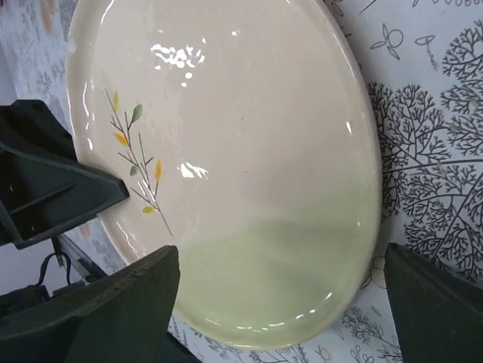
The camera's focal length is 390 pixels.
gripper advance to level with the painted leafy twig at (139, 162): 9 centimetres
distance from fingertips to the cream plate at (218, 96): 8 centimetres
lateral move to align with the painted leafy twig at (139, 162): 9 centimetres to the left
